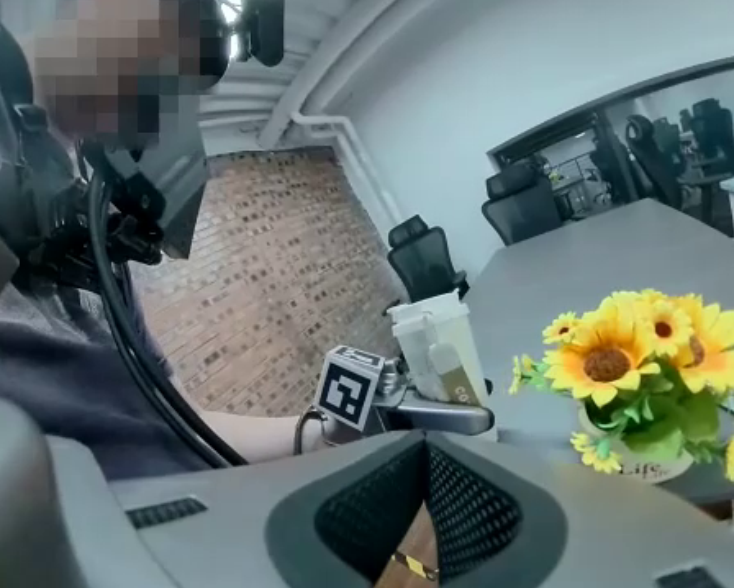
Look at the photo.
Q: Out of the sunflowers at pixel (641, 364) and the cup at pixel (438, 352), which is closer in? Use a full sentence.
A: For the sunflowers at pixel (641, 364) versus the cup at pixel (438, 352), closer to the camera is the sunflowers.
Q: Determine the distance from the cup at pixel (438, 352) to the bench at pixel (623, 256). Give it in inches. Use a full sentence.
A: Between the cup at pixel (438, 352) and the bench at pixel (623, 256), the distance is 23.1 in.
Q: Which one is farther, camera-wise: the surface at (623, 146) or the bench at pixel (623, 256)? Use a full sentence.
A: Between the surface at (623, 146) and the bench at pixel (623, 256), the object deeper in the scene is the surface at (623, 146).
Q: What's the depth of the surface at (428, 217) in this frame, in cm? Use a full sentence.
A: Along the camera's viewing axis, the surface at (428, 217) is 208.2 cm out.
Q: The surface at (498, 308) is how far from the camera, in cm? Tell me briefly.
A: The surface at (498, 308) is at a depth of 56.3 cm.
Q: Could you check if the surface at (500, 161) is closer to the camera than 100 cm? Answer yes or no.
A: no
